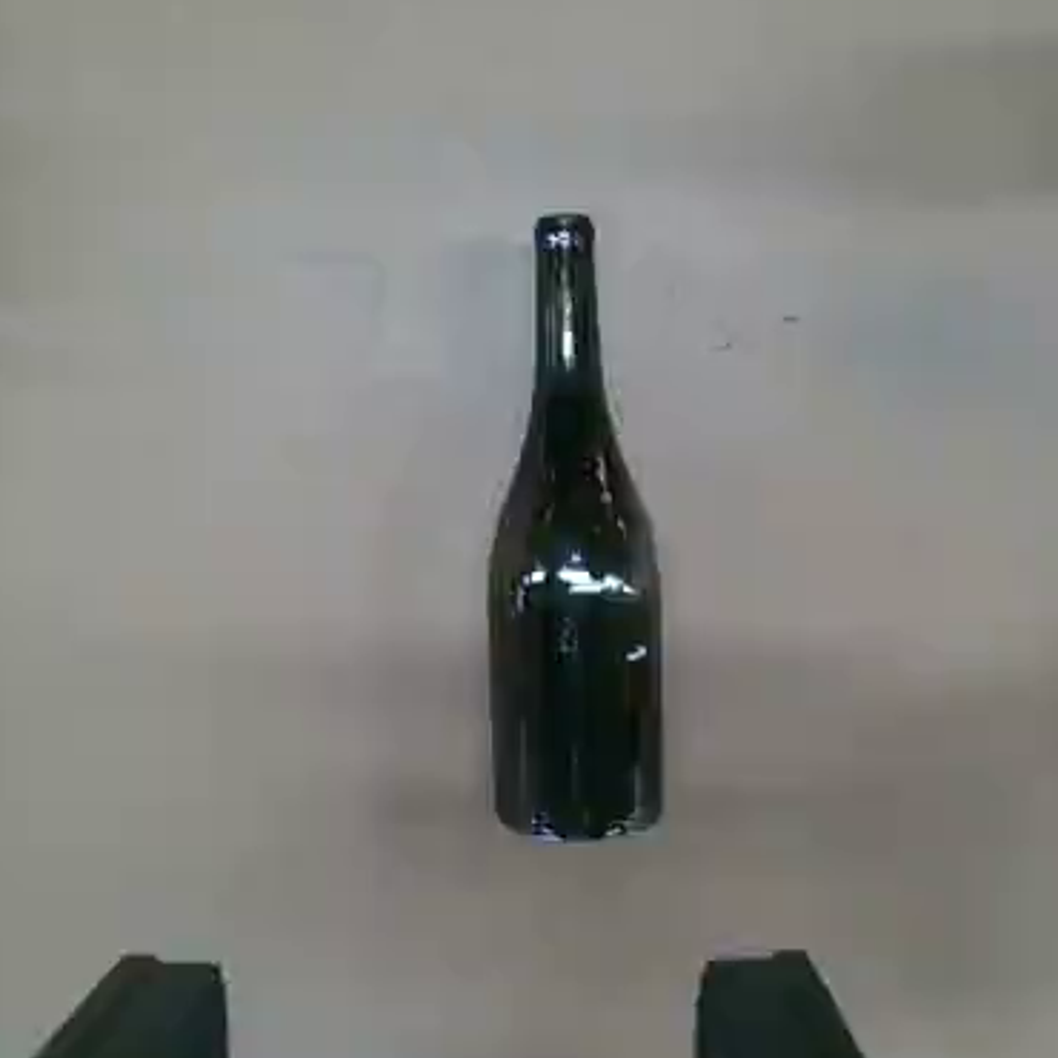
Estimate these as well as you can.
Let's figure out how wide the dark wine bottle is. [cm] A rough figure will do.
7
How long is it, the dark wine bottle? [cm] A rough figure will do.
29
